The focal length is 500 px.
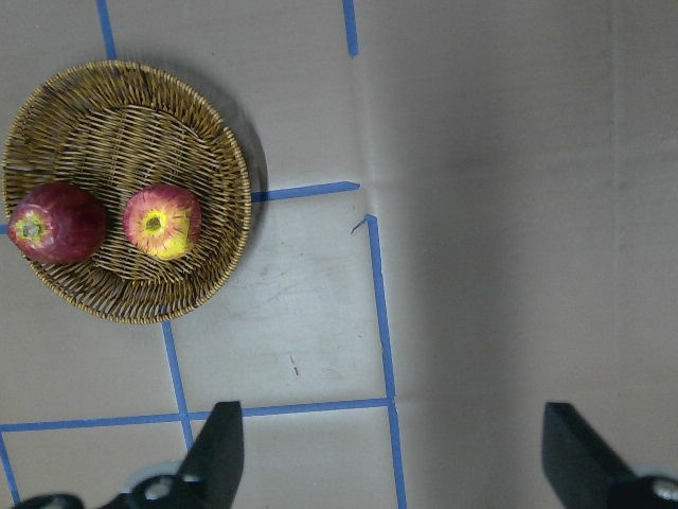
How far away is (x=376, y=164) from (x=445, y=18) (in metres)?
0.144

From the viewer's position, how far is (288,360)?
1.738ft

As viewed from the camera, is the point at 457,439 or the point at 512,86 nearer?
the point at 512,86

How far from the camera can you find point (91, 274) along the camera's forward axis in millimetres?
510

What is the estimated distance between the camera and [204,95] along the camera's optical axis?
47.7 centimetres

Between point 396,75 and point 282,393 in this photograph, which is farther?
point 282,393

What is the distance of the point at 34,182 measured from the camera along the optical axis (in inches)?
19.26

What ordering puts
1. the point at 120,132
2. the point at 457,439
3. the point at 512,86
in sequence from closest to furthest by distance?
the point at 512,86 < the point at 120,132 < the point at 457,439

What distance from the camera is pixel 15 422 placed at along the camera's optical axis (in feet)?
1.863

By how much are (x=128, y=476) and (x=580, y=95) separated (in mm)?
633

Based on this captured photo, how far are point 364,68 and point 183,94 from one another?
16.8 cm

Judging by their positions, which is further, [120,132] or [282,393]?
[282,393]

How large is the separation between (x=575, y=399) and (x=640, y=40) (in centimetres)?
35.7

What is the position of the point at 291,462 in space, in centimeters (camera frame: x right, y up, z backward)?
(-6.3, -23.4, -55.5)

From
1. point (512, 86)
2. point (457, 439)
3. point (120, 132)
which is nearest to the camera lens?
point (512, 86)

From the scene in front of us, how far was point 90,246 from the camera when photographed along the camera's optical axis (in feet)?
1.535

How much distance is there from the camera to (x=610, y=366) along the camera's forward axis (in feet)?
1.708

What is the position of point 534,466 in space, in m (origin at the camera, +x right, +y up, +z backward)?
(0.204, -0.231, -0.540)

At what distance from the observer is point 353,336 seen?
520 millimetres

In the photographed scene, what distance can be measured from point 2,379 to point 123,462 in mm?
165

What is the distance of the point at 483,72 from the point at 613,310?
27.2cm

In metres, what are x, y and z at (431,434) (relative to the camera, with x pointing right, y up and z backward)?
(0.091, -0.195, -0.538)

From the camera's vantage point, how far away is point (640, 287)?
498mm
